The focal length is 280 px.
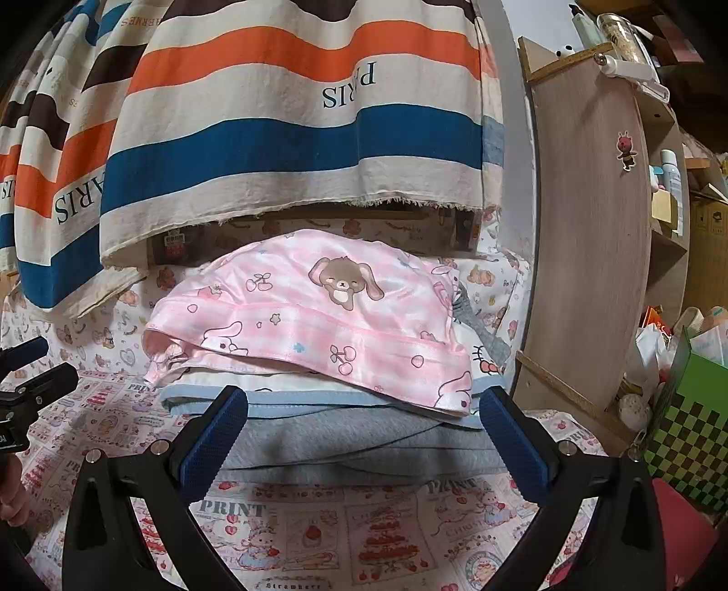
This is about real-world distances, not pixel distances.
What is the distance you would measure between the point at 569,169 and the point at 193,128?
48.0 centimetres

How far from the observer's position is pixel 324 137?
32.2cm

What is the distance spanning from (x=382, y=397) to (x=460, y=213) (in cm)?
29.1

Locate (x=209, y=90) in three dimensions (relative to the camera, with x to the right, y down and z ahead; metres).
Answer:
(-0.170, -0.237, 0.203)

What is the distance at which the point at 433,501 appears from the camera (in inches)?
6.44

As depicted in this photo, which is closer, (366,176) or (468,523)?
(468,523)

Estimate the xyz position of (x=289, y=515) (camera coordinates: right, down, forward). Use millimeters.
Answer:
(-52, 147, 149)

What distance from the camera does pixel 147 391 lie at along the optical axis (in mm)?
268

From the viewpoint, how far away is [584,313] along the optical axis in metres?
0.295

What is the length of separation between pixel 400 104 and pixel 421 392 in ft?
0.945

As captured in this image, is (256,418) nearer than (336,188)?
Yes

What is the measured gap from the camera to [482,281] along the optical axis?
0.386m

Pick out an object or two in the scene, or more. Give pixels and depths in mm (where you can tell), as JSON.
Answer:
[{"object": "pink satin garment", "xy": [314, 314], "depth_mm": 182}, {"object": "wooden shelf panel", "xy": [587, 237], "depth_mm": 276}, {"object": "grey knit garment", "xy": [346, 441], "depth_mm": 169}, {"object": "green checked box", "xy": [687, 432]}]

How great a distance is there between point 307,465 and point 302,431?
3.2cm

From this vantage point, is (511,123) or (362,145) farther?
(511,123)

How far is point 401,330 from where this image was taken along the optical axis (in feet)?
0.603

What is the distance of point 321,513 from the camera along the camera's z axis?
15.5 cm

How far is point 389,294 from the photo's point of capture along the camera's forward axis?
0.636 ft
